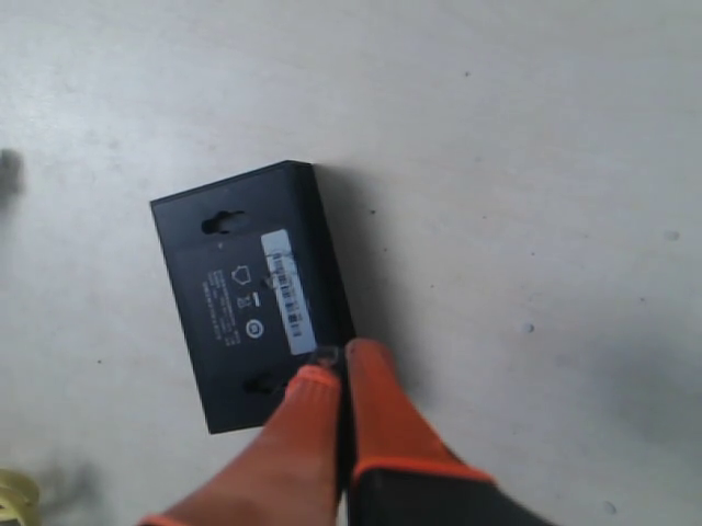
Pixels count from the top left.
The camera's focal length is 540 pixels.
Is the separation between pixel (278, 456) and the camera under 100 millimetres?
(A) Yes (B) No
Answer: (A) Yes
Is the separation between pixel (177, 20) and the camera under 100 millimetres?
(A) Yes (B) No
Answer: (B) No
Is the separation between pixel (215, 421) and the camera under 74 millimetres?
(A) No (B) Yes
Answer: (A) No
Is the separation between pixel (427, 464) and the camera under 200 millimetres?
(A) No (B) Yes
Answer: (B) Yes
